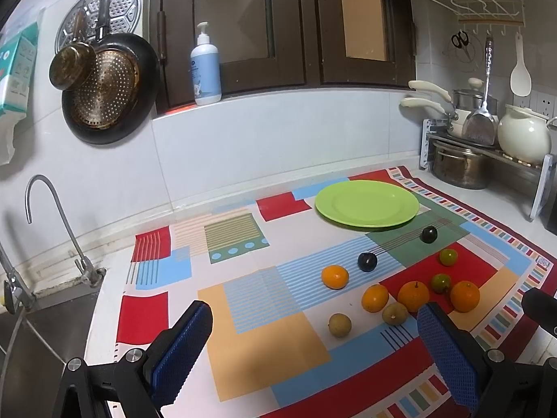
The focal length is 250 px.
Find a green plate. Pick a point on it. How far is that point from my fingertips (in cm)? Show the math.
Where the fingertips would meet: at (314, 296), depth: about 13.1 cm
Green plate: at (352, 203), depth: about 53.3 cm
Forward = object depth - fingertip depth = 53.3 - 13.1 = 40.2 cm
Right of the fingertips: about 8.2 cm
Down from the fingertips: about -9.6 cm
Straight-line distance = sqrt(forward^2 + right^2 + down^2) = sqrt(40.2^2 + 8.2^2 + (-9.6)^2) = 42.1 cm
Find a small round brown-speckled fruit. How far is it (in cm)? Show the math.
Position in the image: (395, 314)
Edges: (386, 323), (404, 305)
Span in pixels = sqrt((404 - 386)^2 + (323 - 305)^2) = 25 px
True span: about 2.8 cm
Distance = focal length * true span / span in pixels = 250 * 2.8 / 25 = 28.0 cm
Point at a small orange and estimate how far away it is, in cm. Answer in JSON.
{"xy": [465, 294], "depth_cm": 25.9}
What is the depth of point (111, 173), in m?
0.379
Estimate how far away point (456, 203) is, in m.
0.526
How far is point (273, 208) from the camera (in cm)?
53.4
